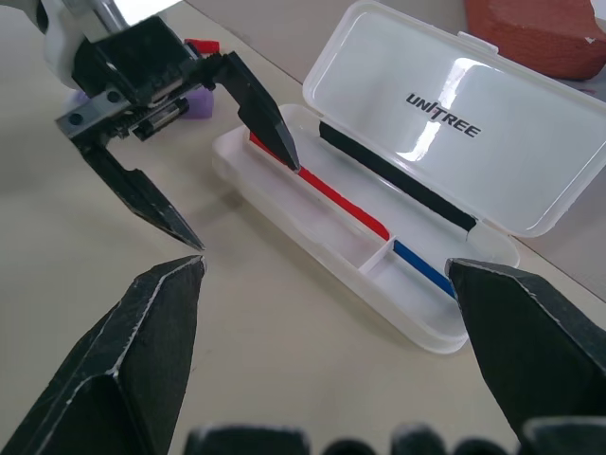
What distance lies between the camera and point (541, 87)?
21.6 centimetres

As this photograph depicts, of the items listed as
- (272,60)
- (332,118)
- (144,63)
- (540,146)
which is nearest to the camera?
(144,63)

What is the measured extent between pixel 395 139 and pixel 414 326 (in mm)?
135

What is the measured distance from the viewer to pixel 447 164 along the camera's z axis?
24.8 centimetres

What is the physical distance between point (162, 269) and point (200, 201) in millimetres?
176

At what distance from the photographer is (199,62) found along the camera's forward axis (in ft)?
0.63

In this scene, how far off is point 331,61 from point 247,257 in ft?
0.56

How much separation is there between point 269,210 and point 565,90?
0.18m

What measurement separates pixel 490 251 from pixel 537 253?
33 mm

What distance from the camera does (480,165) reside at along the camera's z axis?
9.31 inches

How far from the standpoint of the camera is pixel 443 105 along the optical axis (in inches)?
9.75

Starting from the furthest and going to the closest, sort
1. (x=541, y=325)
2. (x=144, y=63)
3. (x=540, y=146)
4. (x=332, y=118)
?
(x=332, y=118)
(x=540, y=146)
(x=144, y=63)
(x=541, y=325)

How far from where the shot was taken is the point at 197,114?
302 millimetres

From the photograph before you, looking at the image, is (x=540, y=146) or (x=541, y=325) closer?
(x=541, y=325)

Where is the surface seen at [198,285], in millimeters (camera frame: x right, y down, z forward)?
(-26, 15, 97)

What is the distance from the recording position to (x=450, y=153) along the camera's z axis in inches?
9.71

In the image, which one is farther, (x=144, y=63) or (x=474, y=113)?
(x=474, y=113)

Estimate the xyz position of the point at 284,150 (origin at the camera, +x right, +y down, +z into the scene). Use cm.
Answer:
(-0.9, -4.5, 22.1)

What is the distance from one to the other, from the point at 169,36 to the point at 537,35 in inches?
16.19

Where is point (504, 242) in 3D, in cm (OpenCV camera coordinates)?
(12.6, 0.9, 22.9)

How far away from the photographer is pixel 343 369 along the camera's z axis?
18.8 cm

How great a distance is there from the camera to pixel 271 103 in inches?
8.47

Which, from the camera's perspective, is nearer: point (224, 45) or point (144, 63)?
point (144, 63)
